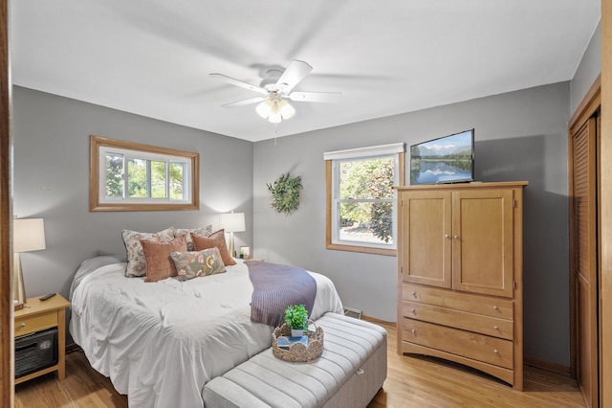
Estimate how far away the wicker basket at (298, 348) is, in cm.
190.4
